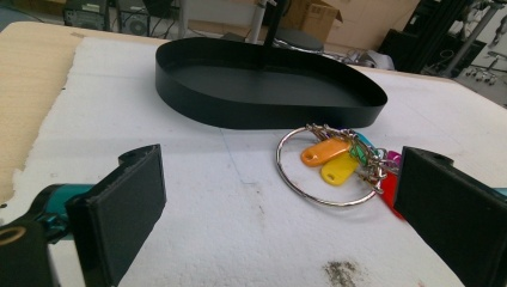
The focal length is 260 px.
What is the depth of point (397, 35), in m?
2.580
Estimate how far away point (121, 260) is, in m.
0.064
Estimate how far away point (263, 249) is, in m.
0.158
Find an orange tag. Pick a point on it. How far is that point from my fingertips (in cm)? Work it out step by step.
Where the fingertips would meet: at (275, 160), depth: about 11.4 cm
Orange tag: at (317, 154), depth: about 23.6 cm
Forward = object depth - fingertip depth = 23.6 - 11.4 = 12.2 cm
Right of the fingertips: about 4.8 cm
Down from the fingertips: about 0.3 cm
Total distance = sqrt(forward^2 + right^2 + down^2) = sqrt(12.2^2 + 4.8^2 + 0.3^2) = 13.1 cm
